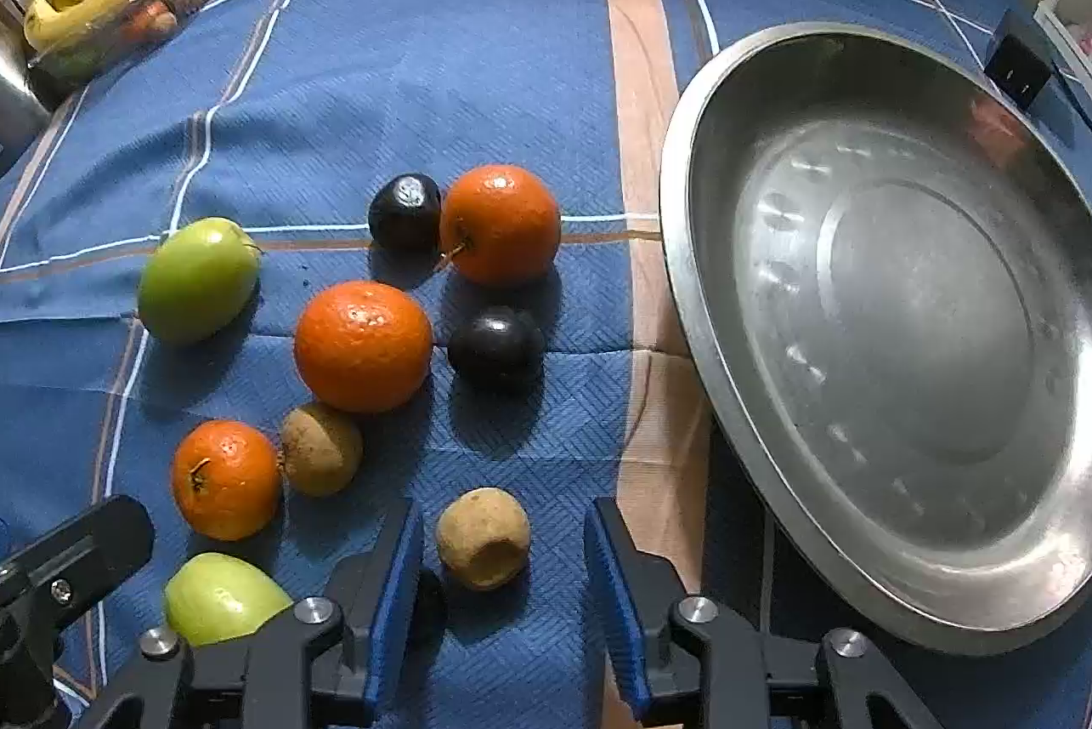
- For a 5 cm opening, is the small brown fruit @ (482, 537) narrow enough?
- yes
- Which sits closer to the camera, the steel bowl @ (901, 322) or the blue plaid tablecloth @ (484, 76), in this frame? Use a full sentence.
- For the steel bowl @ (901, 322) versus the blue plaid tablecloth @ (484, 76), closer to the camera is the steel bowl.
